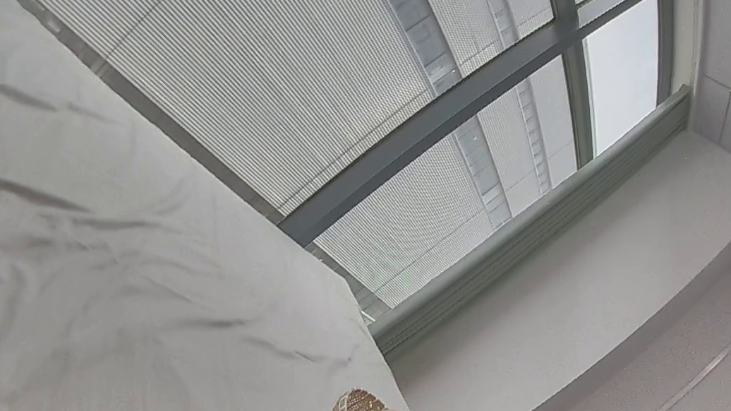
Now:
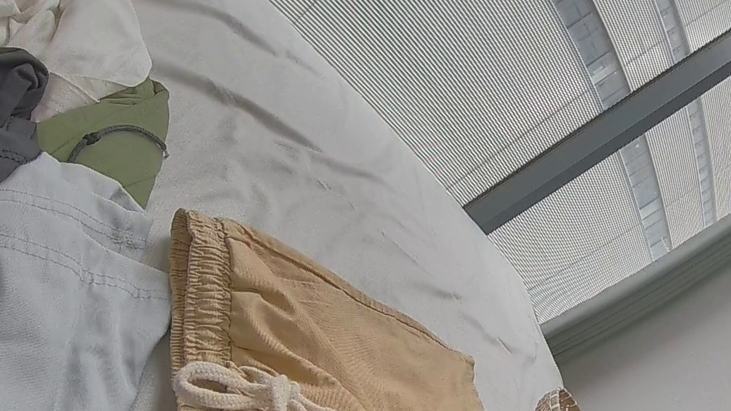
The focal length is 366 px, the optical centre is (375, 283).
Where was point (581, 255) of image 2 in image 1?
[403, 253]
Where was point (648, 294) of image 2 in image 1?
[472, 279]
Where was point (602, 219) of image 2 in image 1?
[418, 218]
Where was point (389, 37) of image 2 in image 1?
[188, 66]
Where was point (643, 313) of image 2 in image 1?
[471, 297]
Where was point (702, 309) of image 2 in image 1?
[526, 286]
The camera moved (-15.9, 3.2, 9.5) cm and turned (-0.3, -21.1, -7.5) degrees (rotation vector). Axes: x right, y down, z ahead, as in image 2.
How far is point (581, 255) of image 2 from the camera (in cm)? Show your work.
Same point in image 1: (403, 253)
Lens distortion: too large to triangulate
Estimated depth ≈ 165.5 cm
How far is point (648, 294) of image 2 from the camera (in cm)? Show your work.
Same point in image 1: (472, 279)
Lens distortion: too large to triangulate
Estimated depth ≈ 165.7 cm
